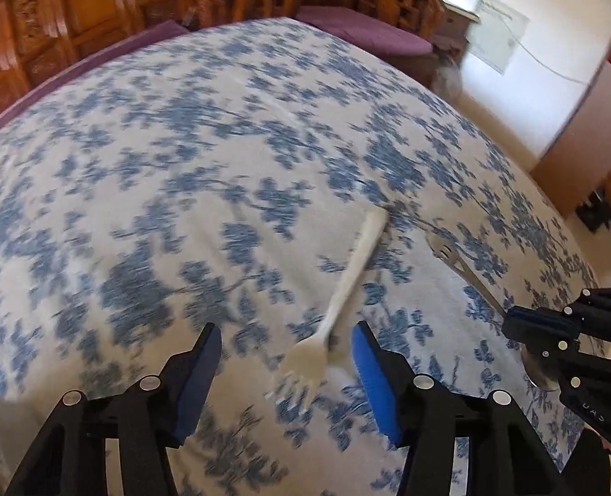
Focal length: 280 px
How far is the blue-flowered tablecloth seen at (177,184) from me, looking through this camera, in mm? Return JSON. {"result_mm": 199}
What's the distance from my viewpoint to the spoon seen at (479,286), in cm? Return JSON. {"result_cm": 18.7}
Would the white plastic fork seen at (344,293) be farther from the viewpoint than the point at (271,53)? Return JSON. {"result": false}
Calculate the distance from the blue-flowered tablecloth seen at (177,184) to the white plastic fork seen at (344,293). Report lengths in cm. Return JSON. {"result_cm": 14.8}
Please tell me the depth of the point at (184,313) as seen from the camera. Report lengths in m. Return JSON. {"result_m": 0.152}
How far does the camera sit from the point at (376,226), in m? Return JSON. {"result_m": 0.200}
